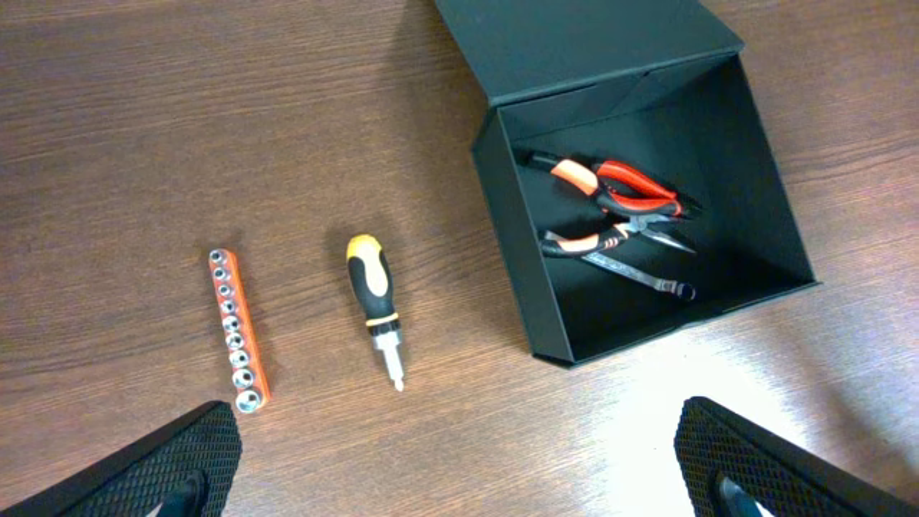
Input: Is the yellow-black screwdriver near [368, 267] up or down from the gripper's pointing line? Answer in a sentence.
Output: In the gripper's own frame, pointing straight at the yellow-black screwdriver near [368, 267] requires the gripper to move down.
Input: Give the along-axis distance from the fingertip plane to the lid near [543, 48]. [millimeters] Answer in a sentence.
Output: Only counting the approach direction, the lid near [543, 48] is forward of the fingertip plane by 302 mm.
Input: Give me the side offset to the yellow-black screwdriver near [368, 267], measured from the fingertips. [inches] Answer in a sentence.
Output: The lateral shift required before the jaws line up with the yellow-black screwdriver near [368, 267] is 2.6 in left.
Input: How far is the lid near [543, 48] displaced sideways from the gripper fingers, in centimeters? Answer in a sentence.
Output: To be in line with the lid near [543, 48], the fingertips should slide 6.0 cm right.
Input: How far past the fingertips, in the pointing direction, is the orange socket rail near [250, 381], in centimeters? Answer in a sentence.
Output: The approach-axis offset between the TCP and the orange socket rail near [250, 381] is 18.6 cm.
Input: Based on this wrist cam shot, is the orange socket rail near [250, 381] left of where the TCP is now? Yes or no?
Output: yes
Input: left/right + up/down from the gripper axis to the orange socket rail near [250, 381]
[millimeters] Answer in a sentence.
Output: To line the gripper up with the orange socket rail near [250, 381] in its own frame, it should move 149 mm left and 150 mm down.
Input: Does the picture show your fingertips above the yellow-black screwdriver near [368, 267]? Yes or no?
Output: No.
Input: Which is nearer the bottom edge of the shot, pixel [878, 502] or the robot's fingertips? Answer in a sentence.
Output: Pixel [878, 502] is closer to the bottom edge than the robot's fingertips.
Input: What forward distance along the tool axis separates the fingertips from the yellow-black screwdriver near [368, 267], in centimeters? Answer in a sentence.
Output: Along the tool axis, the yellow-black screwdriver near [368, 267] sits beyond the tool tip by 23.1 cm.
